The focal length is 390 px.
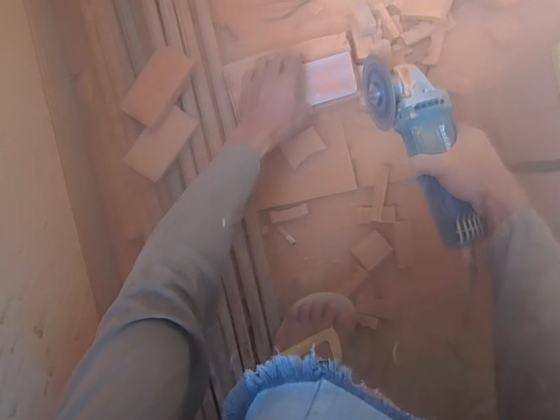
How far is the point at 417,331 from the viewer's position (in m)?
0.641

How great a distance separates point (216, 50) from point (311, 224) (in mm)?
319

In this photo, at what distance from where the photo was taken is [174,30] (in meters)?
0.588

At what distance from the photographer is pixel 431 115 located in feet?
1.606

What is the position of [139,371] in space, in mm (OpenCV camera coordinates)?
(-105, 120, 284)

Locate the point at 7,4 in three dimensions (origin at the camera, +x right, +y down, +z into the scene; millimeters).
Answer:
(-361, -272, 487)

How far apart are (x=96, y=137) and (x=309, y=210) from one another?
364 mm

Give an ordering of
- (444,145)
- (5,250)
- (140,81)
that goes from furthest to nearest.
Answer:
(140,81), (444,145), (5,250)

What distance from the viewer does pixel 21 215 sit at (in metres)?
0.433

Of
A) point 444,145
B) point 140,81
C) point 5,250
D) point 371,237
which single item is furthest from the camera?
point 371,237

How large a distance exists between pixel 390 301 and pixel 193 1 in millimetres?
577

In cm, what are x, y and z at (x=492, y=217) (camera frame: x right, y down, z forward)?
(23.1, 0.8, 43.4)

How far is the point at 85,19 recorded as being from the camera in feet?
1.890

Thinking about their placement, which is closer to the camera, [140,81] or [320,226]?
[140,81]

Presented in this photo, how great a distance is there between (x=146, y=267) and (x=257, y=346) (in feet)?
1.085

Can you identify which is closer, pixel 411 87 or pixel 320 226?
pixel 411 87

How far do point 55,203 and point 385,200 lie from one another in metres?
0.493

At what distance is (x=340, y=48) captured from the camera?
1.892 ft

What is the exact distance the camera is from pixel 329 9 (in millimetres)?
627

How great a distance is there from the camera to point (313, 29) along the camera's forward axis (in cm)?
63.2

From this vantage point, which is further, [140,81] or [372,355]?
[372,355]

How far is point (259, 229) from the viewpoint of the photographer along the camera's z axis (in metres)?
0.618

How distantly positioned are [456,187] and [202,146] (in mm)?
364
